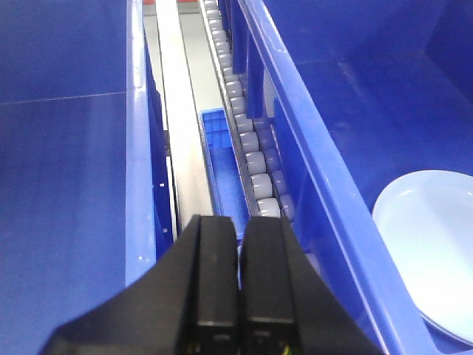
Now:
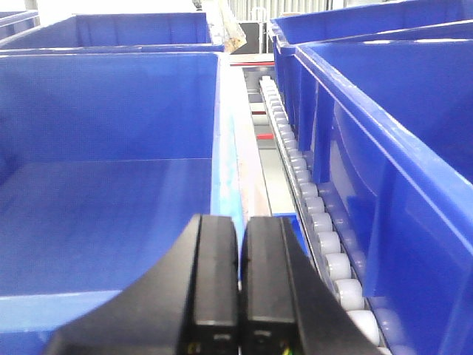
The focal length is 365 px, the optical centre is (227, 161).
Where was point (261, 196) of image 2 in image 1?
[195, 144]
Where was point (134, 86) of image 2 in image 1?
[29, 18]
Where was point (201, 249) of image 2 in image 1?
on the gripper
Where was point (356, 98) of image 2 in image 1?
[285, 75]
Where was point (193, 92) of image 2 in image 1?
[105, 22]
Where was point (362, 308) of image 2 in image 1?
hidden
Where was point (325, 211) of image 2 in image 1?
[259, 146]
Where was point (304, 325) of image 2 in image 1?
on the gripper
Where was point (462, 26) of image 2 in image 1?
out of view
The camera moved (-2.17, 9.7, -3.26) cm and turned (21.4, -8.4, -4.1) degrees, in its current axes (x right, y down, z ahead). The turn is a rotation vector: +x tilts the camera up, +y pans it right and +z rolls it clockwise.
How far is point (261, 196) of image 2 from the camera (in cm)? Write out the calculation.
Same point in image 1: (195, 144)
Lens distortion: small
Corrected for the turn = (195, 144) rotated by (-21.4, 8.4, 4.1) degrees = (245, 284)
Parallax in y = 284 - 196 = 88 px
Pixels from centre = 284 - 161 = 123 px
Depth = (focal length × move down - pixels from centre × move ahead) / parallax = (365 × 9.7 - 123 × (-3.26)) / 88 = (3540.5 - (-400.98)) / 88 = 3941.48 / 88 = 44.8 cm
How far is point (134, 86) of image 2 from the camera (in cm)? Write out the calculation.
Same point in image 1: (29, 18)
Lens distortion: small
Corrected for the turn = (29, 18) rotated by (-21.4, 8.4, 4.1) degrees = (110, 155)
Parallax in y = 155 - 86 = 69 px
Pixels from centre = 155 - 161 = -6 px
Depth = (focal length × move down - pixels from centre × move ahead) / parallax = (365 × 9.7 - (-6) × (-3.26)) / 69 = (3540.5 - 19.56) / 69 = 3520.94 / 69 = 51.0 cm
